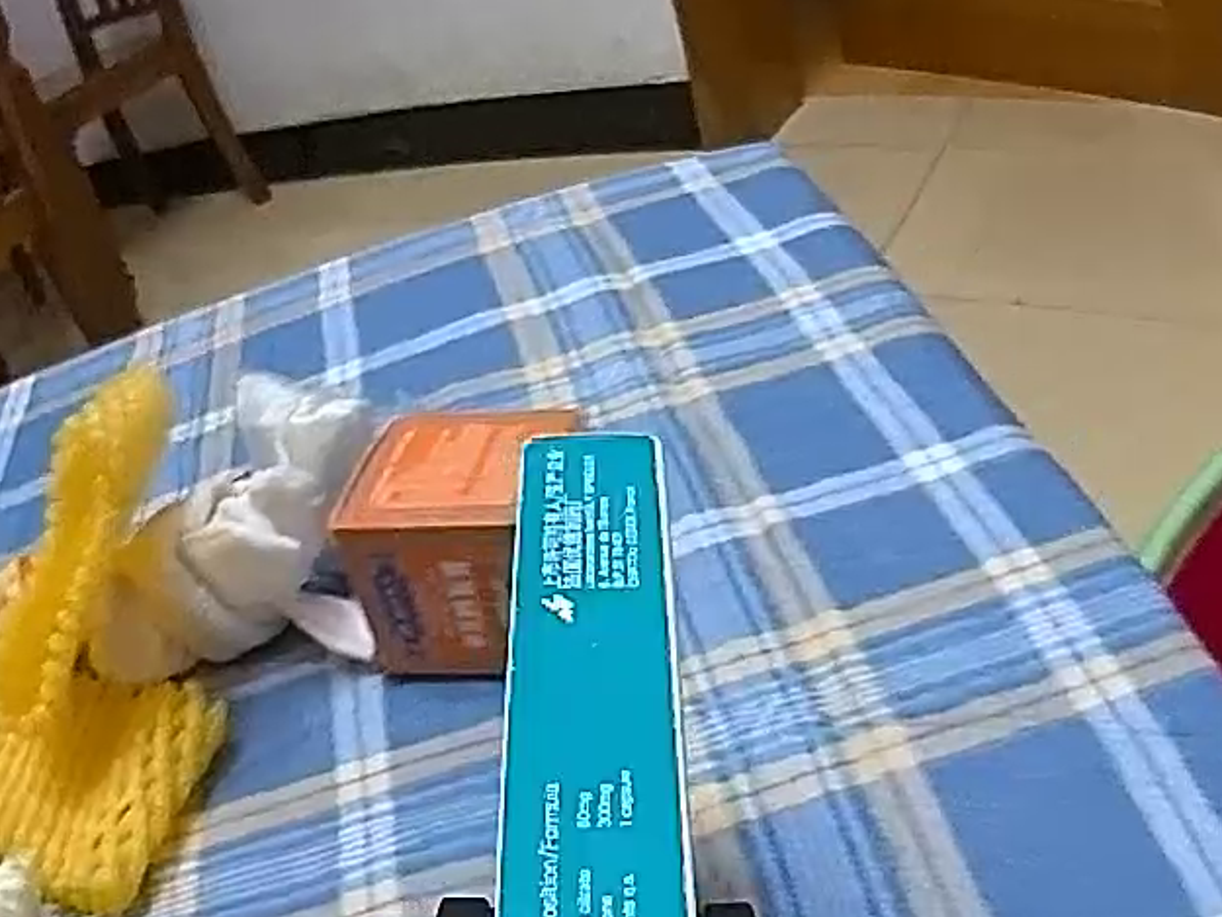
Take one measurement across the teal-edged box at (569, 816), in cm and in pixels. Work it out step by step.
True size ~ 1.8 cm
Edges: (501, 816), (687, 816)
Size in the image = 687 - 501 = 186 px
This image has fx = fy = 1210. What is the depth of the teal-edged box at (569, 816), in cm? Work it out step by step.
Distance = focal length * true size / size in the image = 1210 * 1.8 / 186 = 11.7 cm
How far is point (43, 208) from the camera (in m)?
1.492
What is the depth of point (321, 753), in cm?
27.3
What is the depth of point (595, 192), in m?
0.478
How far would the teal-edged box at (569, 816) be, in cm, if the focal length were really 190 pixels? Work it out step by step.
Distance = focal length * true size / size in the image = 190 * 1.8 / 186 = 1.8 cm
